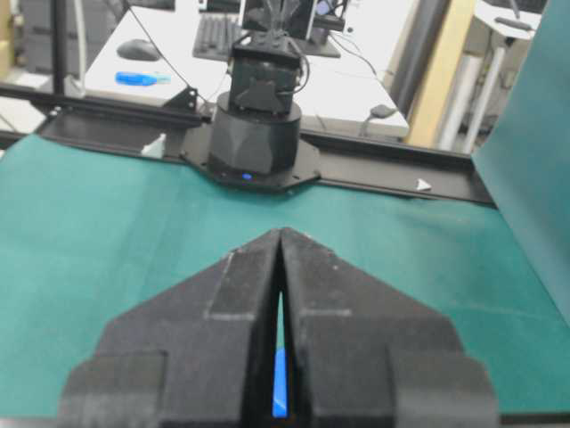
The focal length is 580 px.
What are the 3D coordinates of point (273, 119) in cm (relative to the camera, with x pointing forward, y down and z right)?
(70.6, -12.5, -0.9)

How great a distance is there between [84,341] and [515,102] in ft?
1.989

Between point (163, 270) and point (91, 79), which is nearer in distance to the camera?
point (163, 270)

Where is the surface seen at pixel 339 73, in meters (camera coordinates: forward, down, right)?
(1.389, -0.357, 0.140)

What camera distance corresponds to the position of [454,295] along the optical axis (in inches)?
24.29

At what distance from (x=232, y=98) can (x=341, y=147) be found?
0.294 metres

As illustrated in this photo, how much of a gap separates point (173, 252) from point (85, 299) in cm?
11.2

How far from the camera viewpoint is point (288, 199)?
29.83 inches

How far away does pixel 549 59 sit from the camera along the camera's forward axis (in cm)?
66.7

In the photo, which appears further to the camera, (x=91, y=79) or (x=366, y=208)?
(x=91, y=79)

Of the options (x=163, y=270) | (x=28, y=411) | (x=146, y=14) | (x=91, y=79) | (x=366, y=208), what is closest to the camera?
(x=28, y=411)

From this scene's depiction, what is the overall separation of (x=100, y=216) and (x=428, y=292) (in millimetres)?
376

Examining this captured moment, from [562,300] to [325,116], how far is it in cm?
61.3

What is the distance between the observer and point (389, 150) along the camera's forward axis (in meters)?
0.928

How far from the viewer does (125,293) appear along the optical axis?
0.545m

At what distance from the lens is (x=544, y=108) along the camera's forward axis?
677mm

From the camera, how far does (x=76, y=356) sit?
1.541ft

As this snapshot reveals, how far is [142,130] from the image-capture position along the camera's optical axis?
2.945 feet

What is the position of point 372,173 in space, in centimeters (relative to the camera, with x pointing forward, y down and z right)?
(86.8, -7.4, 13.7)

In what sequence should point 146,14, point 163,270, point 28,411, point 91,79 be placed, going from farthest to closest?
1. point 146,14
2. point 91,79
3. point 163,270
4. point 28,411

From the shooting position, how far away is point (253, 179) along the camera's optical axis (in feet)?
2.432

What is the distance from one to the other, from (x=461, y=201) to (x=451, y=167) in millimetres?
119

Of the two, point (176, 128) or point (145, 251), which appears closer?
point (145, 251)
